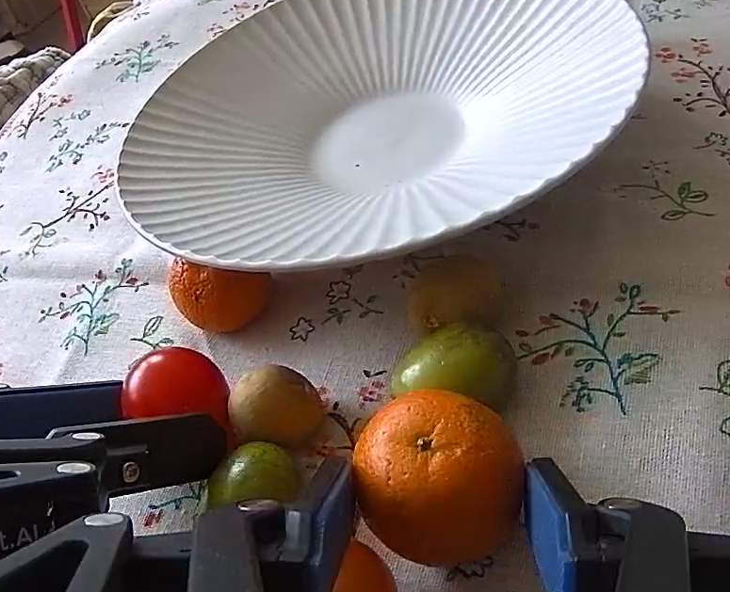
Quick one: the surface at x=517, y=163 or the surface at x=657, y=365, which is farther out from the camera?
The surface at x=517, y=163, it's more distant.
What's the as-the-crow-flies distance from the surface at x=450, y=282 to the surface at x=298, y=237?
It's about 2.0 inches.
Less than 4.3 inches from the camera: is that where the surface at x=148, y=474 is?
no
distance camera the surface at x=27, y=416
Approximately 7.3 inches.
Estimate the distance between the camera and the surface at x=450, y=282.
Roughly 8.0 inches from the viewpoint.
The surface at x=27, y=416 and the surface at x=148, y=474: distance?
Just about 2.2 inches.
Depth estimate for the surface at x=298, y=237, please.
Around 8.6 inches.
